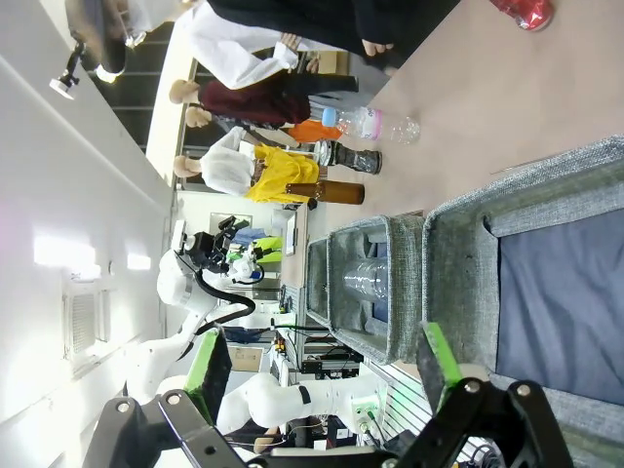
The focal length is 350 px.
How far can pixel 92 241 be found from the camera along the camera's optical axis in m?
2.786

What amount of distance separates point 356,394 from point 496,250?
773 mm

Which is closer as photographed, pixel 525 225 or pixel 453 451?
pixel 453 451

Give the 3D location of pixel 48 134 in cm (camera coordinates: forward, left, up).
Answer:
(190.3, 185.3, 74.6)

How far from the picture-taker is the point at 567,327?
0.858 ft

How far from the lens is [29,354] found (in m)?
1.679

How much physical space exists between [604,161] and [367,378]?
991mm

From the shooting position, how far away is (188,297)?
89.3 cm

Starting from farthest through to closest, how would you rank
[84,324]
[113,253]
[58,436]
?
[113,253] > [84,324] > [58,436]

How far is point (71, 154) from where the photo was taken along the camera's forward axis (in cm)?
228.5

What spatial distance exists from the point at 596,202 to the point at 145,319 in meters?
5.005

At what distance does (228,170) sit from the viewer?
2.577m

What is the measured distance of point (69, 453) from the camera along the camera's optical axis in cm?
185.9

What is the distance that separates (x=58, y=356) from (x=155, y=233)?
310.6 centimetres

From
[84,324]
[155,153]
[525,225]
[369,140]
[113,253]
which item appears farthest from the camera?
[155,153]

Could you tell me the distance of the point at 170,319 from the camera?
543.2cm

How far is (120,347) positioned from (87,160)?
2.044 metres

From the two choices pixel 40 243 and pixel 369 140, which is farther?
pixel 40 243

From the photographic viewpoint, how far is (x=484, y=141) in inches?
16.23

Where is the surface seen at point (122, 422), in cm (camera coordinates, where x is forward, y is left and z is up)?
(8.7, 5.8, -5.6)

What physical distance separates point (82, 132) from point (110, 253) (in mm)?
1333

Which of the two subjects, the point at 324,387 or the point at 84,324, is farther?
the point at 84,324

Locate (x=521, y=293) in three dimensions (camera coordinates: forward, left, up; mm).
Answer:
(330, -224, -57)
